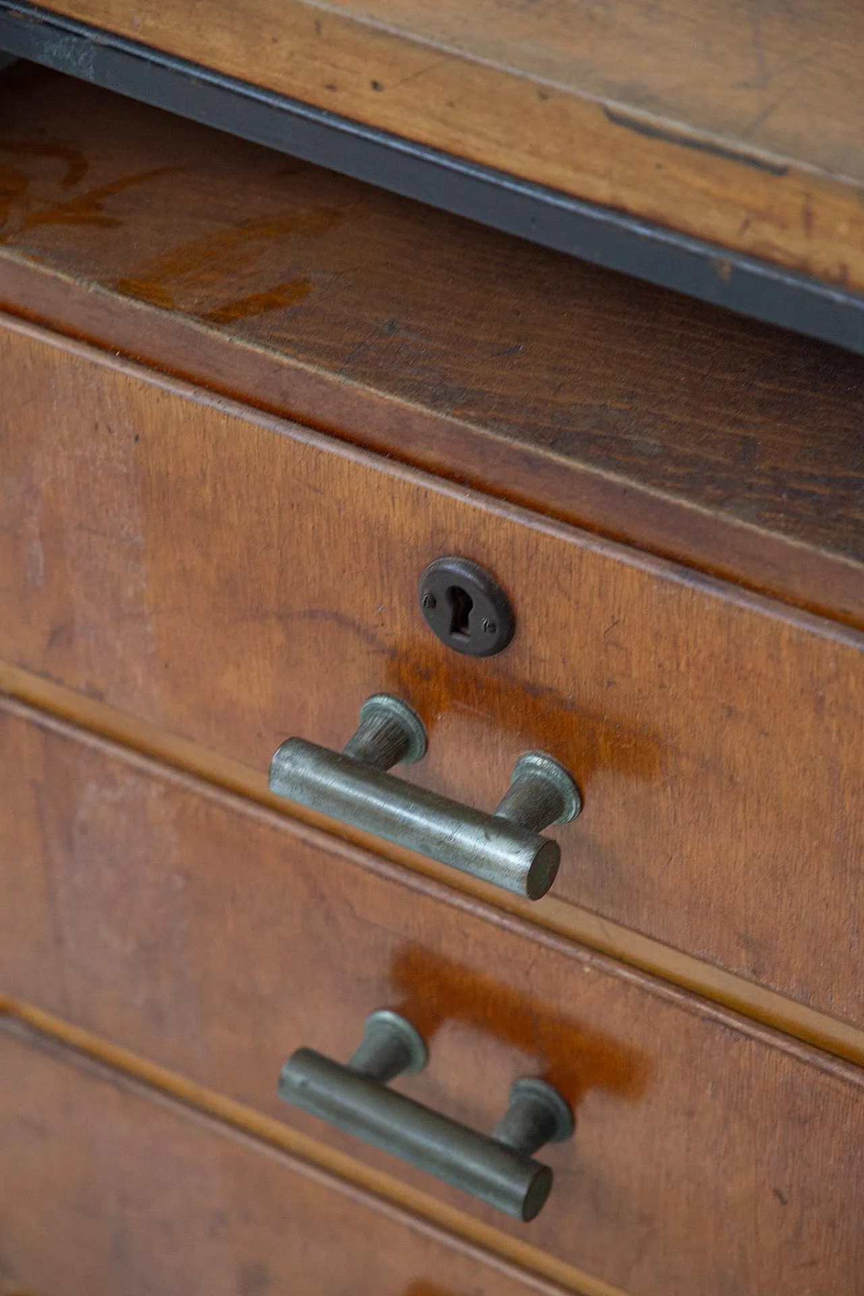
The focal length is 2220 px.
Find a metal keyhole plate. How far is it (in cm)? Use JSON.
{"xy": [465, 607], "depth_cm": 61.6}
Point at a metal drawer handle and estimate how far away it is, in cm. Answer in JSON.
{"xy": [428, 810], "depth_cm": 60.6}
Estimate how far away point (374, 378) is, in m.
0.60
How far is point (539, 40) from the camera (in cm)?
57.0
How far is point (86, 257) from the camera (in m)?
0.64
